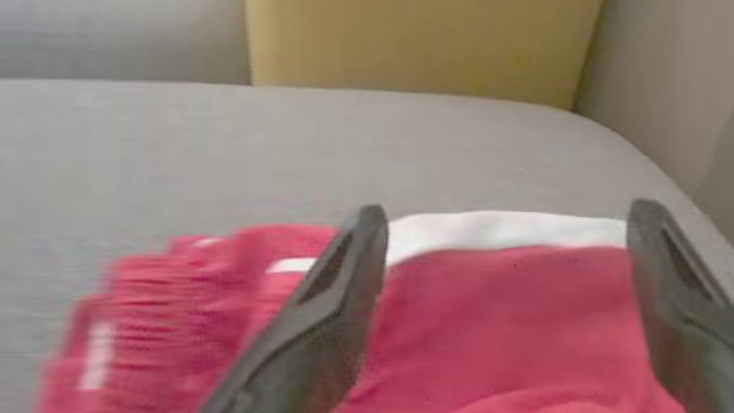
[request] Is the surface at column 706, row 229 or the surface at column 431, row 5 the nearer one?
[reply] The surface at column 706, row 229
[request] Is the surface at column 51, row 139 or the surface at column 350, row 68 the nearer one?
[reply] The surface at column 51, row 139
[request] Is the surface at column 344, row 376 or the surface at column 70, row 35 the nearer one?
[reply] The surface at column 344, row 376
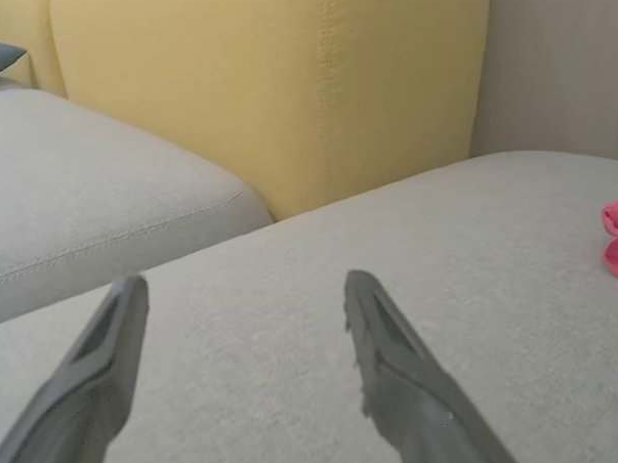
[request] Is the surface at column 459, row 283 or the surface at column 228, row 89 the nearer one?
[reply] The surface at column 459, row 283
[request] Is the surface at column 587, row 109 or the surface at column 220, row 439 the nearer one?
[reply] The surface at column 220, row 439
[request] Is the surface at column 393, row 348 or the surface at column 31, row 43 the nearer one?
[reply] The surface at column 393, row 348
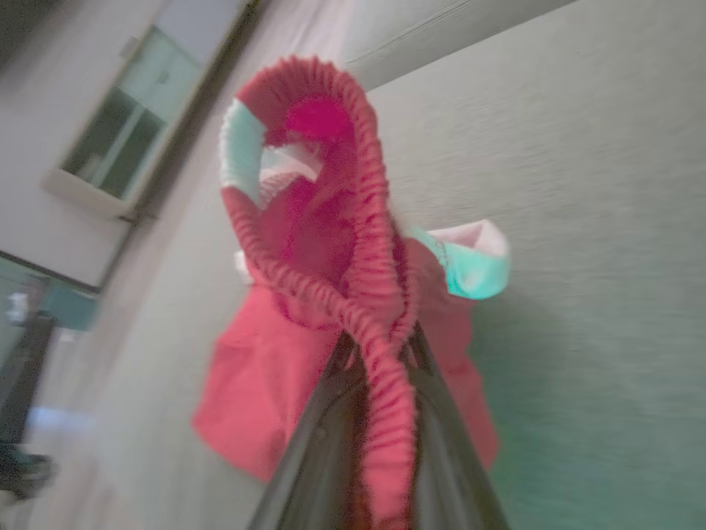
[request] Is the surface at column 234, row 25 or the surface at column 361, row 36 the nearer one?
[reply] The surface at column 361, row 36
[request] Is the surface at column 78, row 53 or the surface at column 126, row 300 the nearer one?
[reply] The surface at column 126, row 300
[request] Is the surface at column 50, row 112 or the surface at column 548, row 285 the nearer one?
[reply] The surface at column 548, row 285
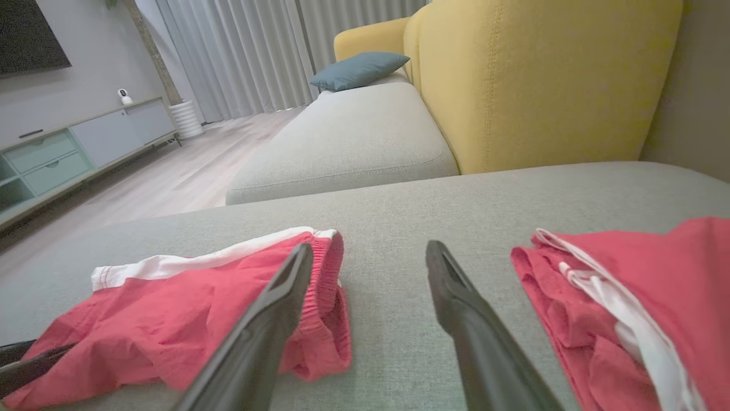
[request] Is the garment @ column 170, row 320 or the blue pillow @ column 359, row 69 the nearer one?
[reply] The garment
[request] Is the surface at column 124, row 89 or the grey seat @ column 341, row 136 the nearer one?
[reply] The grey seat @ column 341, row 136
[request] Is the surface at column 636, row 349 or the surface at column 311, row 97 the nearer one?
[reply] The surface at column 636, row 349
